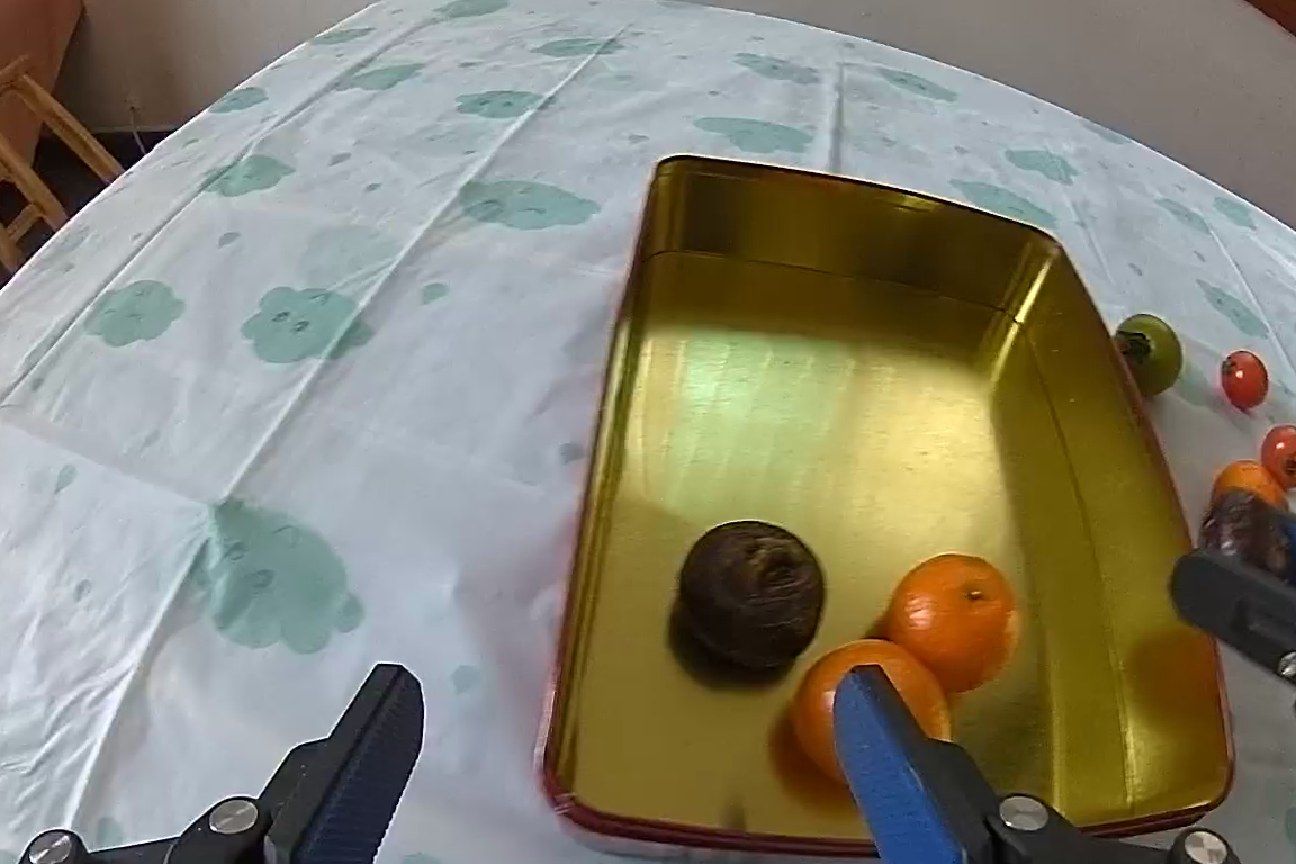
### Teleop here, how wide is the dark brown fruit at (748, 584) so I can set the jaws? Tell me briefly.
The real width of the dark brown fruit at (748, 584) is roughly 3.8 cm.

### What depth does the camera see the dark brown fruit at (748, 584) at? Tell me briefly.
Along the camera's viewing axis, the dark brown fruit at (748, 584) is 16.9 cm out.

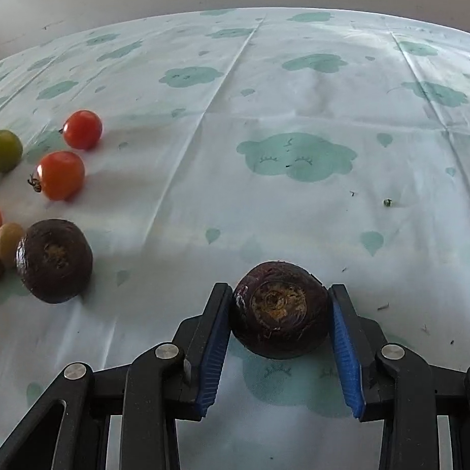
### Teleop here, how wide is the dark wrinkled fruit at (280, 310) so I can set the jaws? Tell me briefly.
The real width of the dark wrinkled fruit at (280, 310) is roughly 3.4 cm.

### What depth does the camera see the dark wrinkled fruit at (280, 310) at? Tell me briefly.
Along the camera's viewing axis, the dark wrinkled fruit at (280, 310) is 10.4 cm out.

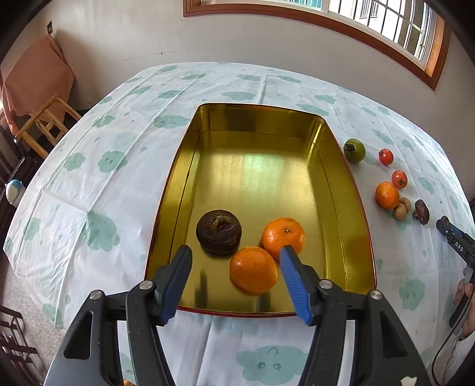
### What depth does the camera see the dark brown fruit at (218, 229) at? Tell me briefly.
Along the camera's viewing axis, the dark brown fruit at (218, 229) is 15.0 cm out.

